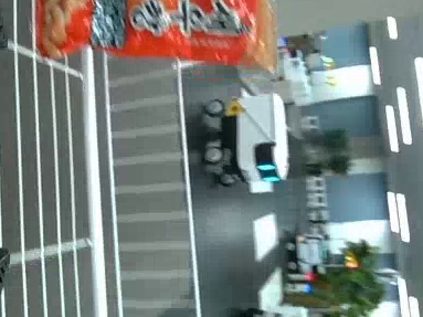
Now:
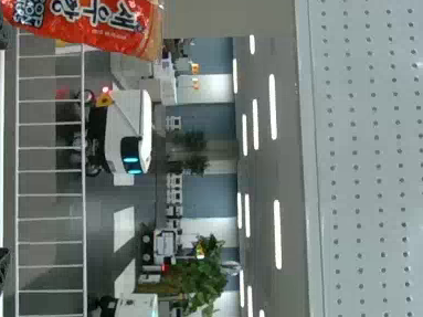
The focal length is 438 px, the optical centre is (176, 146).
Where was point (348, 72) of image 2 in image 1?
out of view
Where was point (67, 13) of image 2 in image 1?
[152, 25]
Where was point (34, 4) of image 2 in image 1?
[113, 21]
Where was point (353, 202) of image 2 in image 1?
out of view
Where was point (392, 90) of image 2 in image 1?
out of view
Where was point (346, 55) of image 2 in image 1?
out of view
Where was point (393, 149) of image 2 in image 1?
out of view
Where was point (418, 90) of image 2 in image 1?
out of view
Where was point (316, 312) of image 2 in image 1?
out of view
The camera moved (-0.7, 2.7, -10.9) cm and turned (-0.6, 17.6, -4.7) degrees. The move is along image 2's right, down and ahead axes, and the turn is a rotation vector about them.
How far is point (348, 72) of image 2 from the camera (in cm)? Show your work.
In image 1: out of view, so can't triangulate
Depth by eye ≈ 48.4 cm
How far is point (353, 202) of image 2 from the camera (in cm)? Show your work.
In image 1: out of view, so can't triangulate
Depth by eye ≈ 46.4 cm
